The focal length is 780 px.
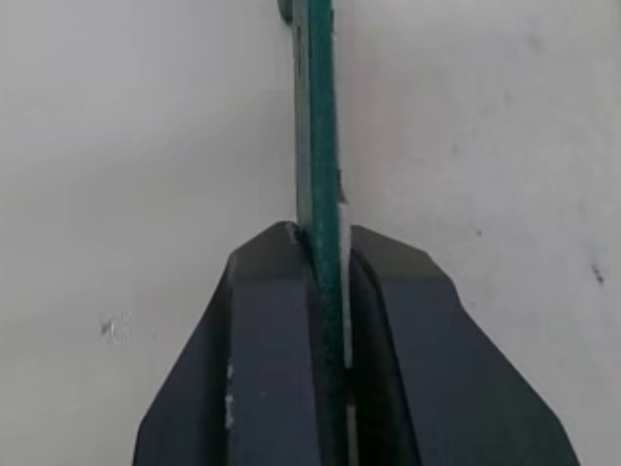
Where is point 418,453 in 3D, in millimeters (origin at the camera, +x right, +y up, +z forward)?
(8, -17, 64)

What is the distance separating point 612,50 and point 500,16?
0.019m

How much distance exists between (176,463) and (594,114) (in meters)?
0.089

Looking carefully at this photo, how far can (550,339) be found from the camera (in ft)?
0.375

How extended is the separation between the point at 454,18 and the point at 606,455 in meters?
0.069

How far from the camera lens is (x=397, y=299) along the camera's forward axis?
77 millimetres

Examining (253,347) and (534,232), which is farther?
(534,232)

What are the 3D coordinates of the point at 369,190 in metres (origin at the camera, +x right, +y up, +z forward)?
(0.008, 0.006, 0.116)

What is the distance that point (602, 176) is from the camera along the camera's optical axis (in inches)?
4.76

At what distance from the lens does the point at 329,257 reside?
90mm

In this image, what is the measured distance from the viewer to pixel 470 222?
117 mm

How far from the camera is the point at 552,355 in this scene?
0.114 metres

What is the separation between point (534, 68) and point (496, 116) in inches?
0.43

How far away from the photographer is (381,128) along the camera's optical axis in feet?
0.390

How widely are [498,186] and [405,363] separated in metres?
0.055

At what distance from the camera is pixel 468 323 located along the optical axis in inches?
2.93

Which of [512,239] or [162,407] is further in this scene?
[512,239]

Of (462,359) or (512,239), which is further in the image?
(512,239)

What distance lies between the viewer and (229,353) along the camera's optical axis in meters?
0.070

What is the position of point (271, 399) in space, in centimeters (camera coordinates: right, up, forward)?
(-0.3, -1.4, 6.6)
